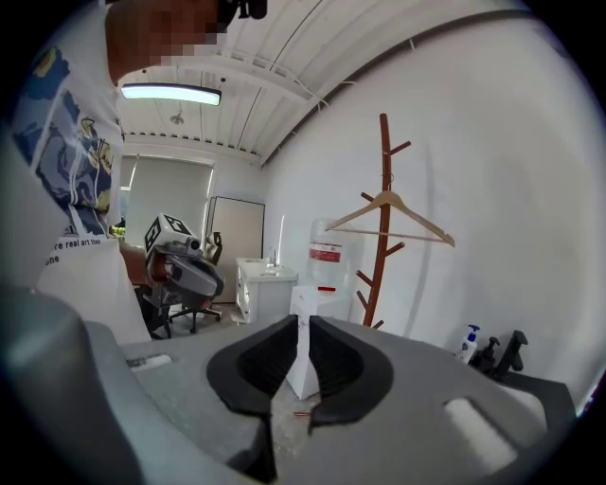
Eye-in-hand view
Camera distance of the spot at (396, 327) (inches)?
23.8 in
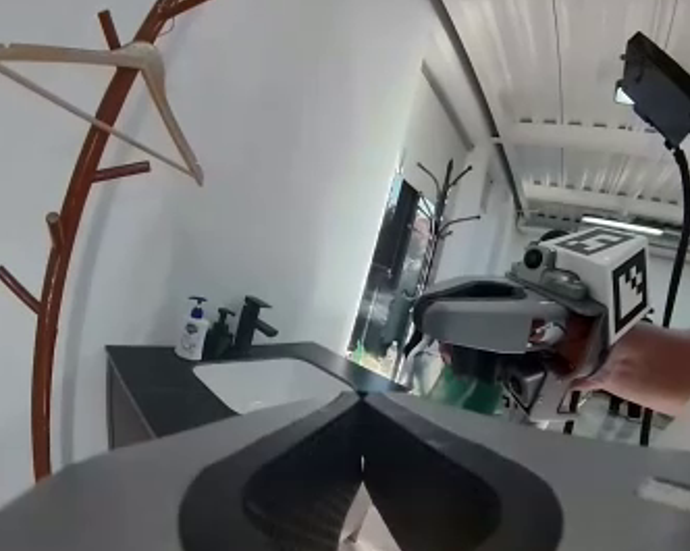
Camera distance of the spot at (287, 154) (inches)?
39.0 in
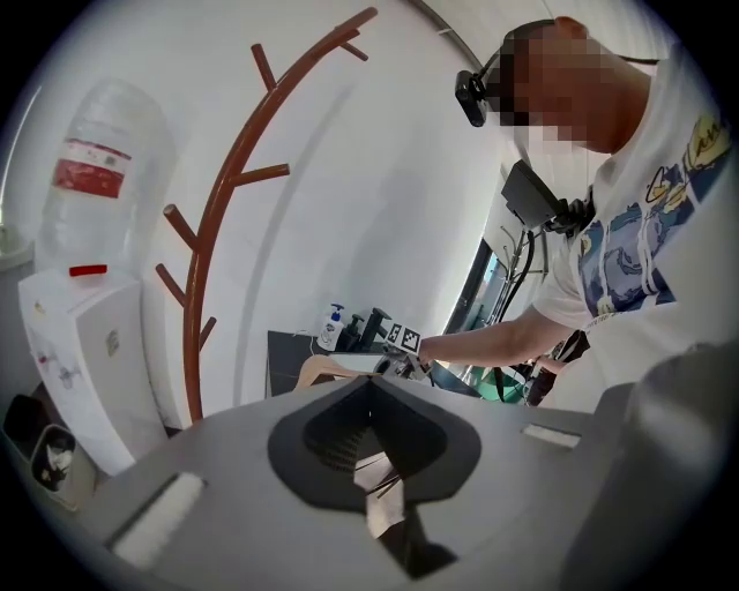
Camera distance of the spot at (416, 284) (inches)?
33.9 in
